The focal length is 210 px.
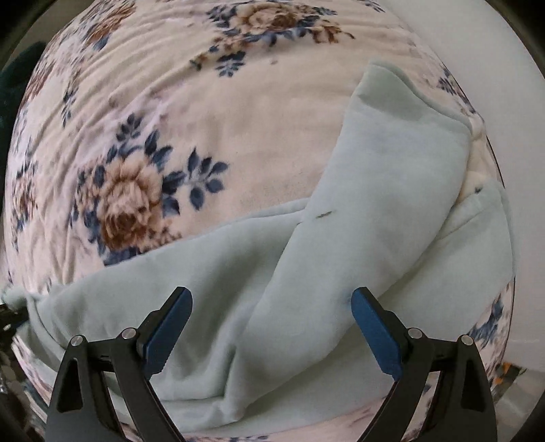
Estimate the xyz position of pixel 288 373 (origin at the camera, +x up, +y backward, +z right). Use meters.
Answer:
(-0.098, -0.122, 0.011)

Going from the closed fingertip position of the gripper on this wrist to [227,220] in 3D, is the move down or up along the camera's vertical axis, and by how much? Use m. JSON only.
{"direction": "up", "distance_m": 0.045}

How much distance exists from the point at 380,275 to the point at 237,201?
12.0cm

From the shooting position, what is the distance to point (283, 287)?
12.9 cm

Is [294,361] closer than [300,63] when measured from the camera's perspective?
Yes

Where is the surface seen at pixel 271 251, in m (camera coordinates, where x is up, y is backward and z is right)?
(-0.013, -0.143, -0.001)

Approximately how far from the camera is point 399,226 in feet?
0.411

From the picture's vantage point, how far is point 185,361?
134mm

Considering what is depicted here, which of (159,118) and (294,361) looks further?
(159,118)

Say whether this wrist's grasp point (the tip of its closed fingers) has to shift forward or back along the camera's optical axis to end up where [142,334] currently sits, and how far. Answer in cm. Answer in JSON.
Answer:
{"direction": "back", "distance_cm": 6.3}

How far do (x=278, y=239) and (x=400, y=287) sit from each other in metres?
0.100

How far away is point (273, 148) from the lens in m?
0.170

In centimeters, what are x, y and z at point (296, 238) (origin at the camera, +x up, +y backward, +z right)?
(-0.4, -13.6, 1.5)

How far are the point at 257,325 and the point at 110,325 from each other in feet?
0.485

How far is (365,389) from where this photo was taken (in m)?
0.122

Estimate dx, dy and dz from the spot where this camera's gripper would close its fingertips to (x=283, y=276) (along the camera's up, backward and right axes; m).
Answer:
(0.008, -0.001, 0.006)

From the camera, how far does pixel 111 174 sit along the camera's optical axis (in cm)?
17.0

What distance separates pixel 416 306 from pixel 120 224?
0.273m

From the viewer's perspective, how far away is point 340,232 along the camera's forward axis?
128mm

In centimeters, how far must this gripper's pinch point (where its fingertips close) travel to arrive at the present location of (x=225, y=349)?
5.9

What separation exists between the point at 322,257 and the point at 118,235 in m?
0.190

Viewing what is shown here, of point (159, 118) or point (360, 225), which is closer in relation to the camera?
point (360, 225)

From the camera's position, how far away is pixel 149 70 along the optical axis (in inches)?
6.74

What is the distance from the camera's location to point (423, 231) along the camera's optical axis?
127 mm

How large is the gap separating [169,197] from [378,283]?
0.588 feet
